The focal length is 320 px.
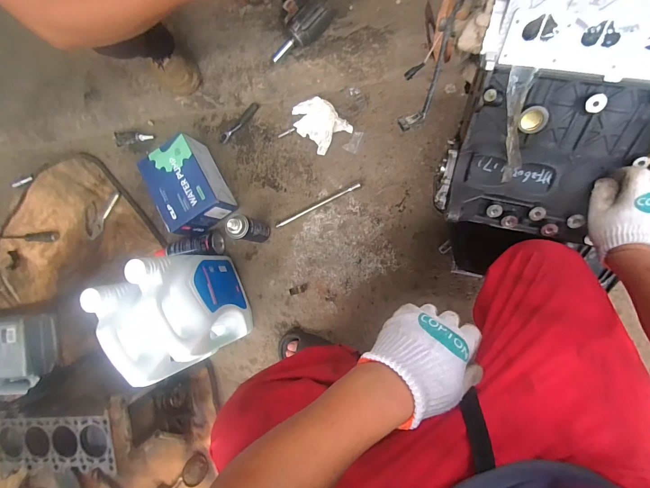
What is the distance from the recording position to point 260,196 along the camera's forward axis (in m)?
0.875

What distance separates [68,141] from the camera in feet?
3.266

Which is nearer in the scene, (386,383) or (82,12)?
(386,383)

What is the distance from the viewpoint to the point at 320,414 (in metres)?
0.291

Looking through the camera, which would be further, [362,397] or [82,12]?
[82,12]

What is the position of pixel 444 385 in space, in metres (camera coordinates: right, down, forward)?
(0.112, 0.132, 0.296)

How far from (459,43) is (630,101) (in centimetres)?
26.8

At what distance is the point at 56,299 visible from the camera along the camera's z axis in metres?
1.011

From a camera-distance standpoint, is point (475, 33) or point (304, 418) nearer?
point (304, 418)

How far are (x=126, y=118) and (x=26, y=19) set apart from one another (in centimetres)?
55.1

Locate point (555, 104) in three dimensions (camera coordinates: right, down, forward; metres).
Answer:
(0.363, -0.220, 0.496)

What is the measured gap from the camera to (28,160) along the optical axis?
103.8cm

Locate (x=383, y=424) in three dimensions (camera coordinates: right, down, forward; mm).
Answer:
(50, 156, 273)

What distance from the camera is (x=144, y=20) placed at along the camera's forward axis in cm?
46.3

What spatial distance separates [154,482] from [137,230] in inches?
28.83

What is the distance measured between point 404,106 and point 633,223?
1.761 feet

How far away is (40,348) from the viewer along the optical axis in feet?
3.195

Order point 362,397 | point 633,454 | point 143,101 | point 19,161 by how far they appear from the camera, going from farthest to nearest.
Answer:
point 19,161 > point 143,101 > point 633,454 > point 362,397

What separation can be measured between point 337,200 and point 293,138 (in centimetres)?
21.0

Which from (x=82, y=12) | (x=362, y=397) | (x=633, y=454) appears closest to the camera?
(x=362, y=397)

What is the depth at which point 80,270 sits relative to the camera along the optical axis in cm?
100.5

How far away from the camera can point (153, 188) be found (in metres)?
0.806

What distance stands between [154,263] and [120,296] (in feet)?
0.373
